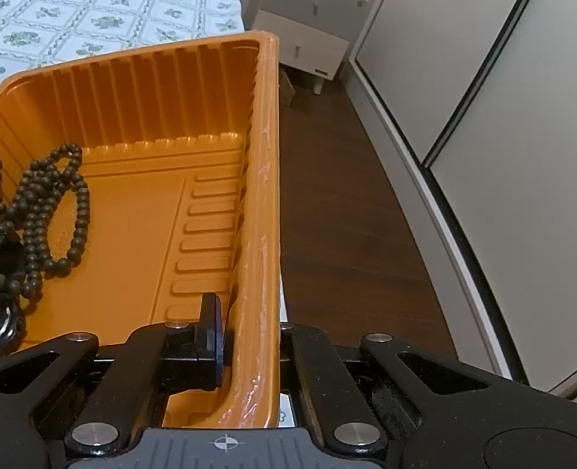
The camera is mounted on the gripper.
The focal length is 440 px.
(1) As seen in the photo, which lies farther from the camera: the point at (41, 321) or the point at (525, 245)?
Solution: Between the point at (525, 245) and the point at (41, 321), the one that lies farther from the camera is the point at (525, 245).
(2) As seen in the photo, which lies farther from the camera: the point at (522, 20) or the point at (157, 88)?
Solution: Between the point at (157, 88) and the point at (522, 20), the one that lies farther from the camera is the point at (522, 20).
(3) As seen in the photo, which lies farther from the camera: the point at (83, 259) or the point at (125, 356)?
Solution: Between the point at (125, 356) and the point at (83, 259), the one that lies farther from the camera is the point at (83, 259).
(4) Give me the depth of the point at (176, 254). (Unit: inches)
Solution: The photo places the point at (176, 254) at a depth of 8.9 inches.
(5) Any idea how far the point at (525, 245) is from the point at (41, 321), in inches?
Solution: Measured in 3D, the distance from the point at (525, 245) to the point at (41, 321) is 44.1 inches.
